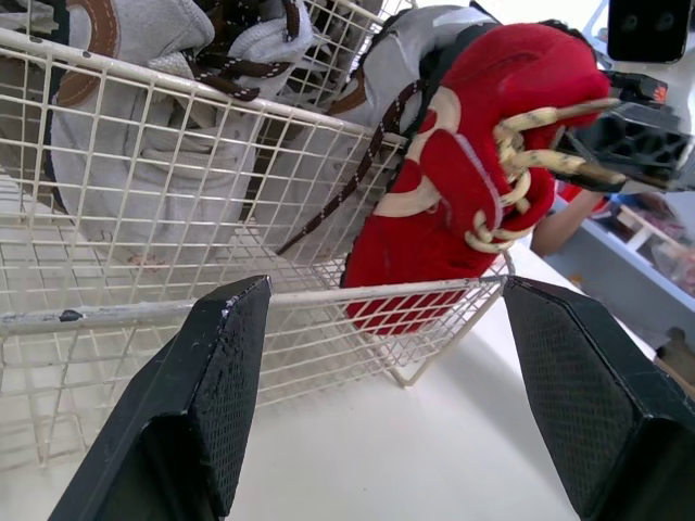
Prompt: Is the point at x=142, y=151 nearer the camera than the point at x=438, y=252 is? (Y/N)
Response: Y.

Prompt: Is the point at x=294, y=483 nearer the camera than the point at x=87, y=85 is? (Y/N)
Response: N.

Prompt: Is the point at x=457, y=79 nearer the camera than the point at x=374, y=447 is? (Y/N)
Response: Y.

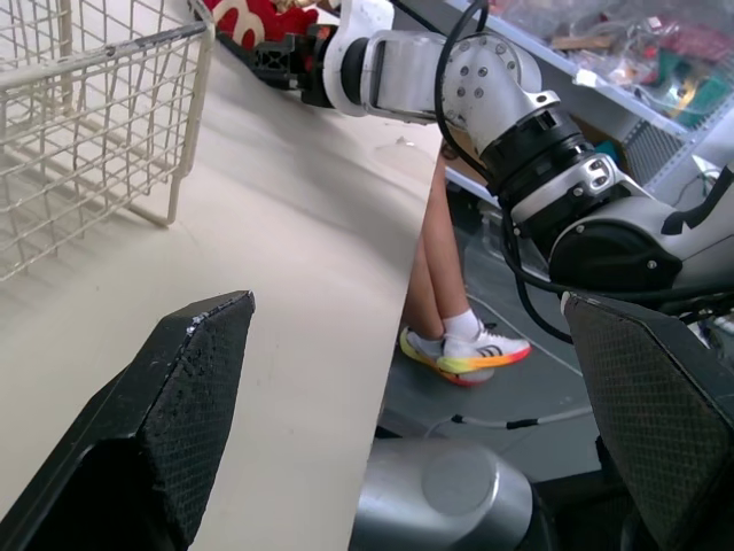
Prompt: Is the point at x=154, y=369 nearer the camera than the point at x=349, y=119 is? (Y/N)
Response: Y.

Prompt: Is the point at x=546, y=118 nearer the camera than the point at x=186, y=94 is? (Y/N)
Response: N.

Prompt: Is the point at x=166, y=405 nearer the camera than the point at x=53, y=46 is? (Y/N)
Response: Y.

